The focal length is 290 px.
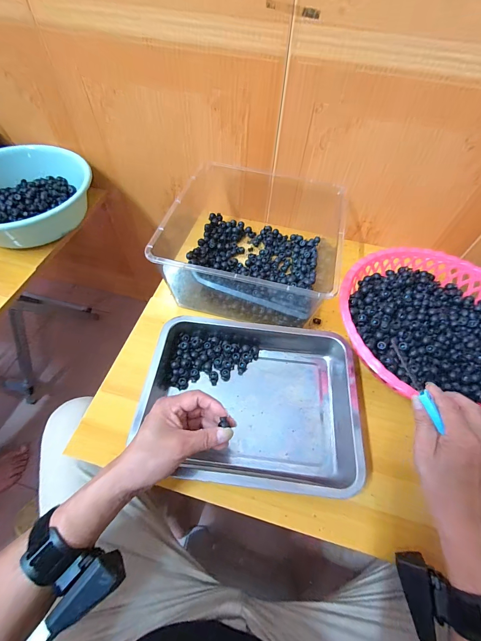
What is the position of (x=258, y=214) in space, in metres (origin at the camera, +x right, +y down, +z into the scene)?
(0.044, -0.258, 0.706)

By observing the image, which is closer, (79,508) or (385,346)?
(79,508)

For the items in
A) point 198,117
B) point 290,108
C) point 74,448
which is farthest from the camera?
point 198,117

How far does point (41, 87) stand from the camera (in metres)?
0.610

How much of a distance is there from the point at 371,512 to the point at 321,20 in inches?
27.37

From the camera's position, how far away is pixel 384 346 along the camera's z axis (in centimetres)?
44.0

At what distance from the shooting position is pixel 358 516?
0.387 m

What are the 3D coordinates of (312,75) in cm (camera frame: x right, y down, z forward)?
(11.6, -39.7, 47.2)

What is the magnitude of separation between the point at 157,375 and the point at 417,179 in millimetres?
597

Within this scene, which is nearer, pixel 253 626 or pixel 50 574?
pixel 50 574

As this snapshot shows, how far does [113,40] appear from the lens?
51.7 centimetres

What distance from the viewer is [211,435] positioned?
33.2cm

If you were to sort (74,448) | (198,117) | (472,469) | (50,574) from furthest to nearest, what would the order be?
(198,117) > (74,448) > (472,469) > (50,574)

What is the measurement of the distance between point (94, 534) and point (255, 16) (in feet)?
2.329

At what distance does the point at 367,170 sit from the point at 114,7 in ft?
1.677

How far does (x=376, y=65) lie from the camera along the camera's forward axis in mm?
447

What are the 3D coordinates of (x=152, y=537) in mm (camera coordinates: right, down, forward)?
(-132, 324, 435)

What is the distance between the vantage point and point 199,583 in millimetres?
423

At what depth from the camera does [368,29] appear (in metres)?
0.419

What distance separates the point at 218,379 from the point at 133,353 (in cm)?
16.2

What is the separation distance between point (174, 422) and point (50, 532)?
0.489 ft

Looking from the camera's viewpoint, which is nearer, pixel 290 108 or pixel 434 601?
pixel 434 601

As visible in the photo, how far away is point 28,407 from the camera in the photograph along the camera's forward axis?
0.918 meters
